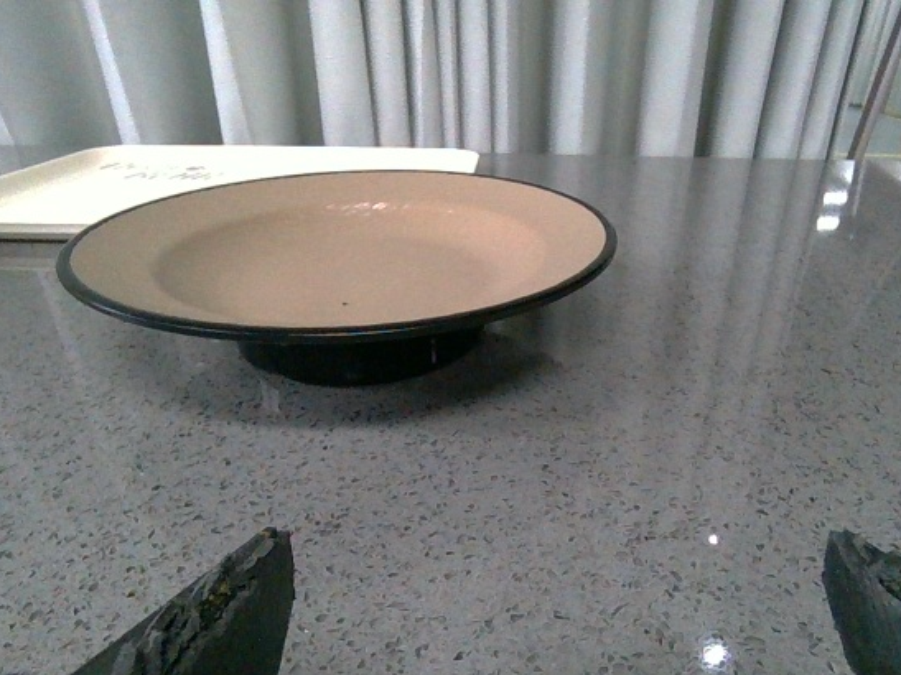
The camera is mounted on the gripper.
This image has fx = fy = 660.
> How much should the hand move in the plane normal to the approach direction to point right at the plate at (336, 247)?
8.9 centimeters left / 3.1 centimeters down
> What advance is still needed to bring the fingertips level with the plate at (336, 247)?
25.9 centimeters
